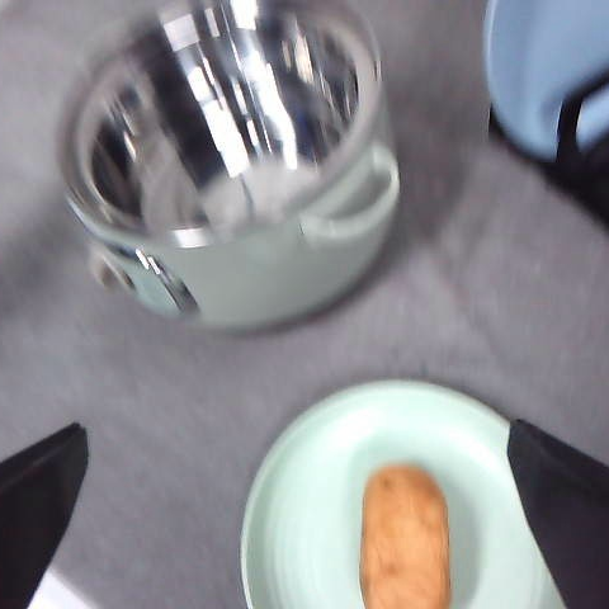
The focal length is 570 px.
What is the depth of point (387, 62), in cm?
59.3
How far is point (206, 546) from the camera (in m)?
0.395
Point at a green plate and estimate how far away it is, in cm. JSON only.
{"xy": [305, 501], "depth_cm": 38.5}
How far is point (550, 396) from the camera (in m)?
0.396
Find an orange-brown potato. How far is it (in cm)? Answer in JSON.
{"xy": [404, 551], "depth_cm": 31.6}
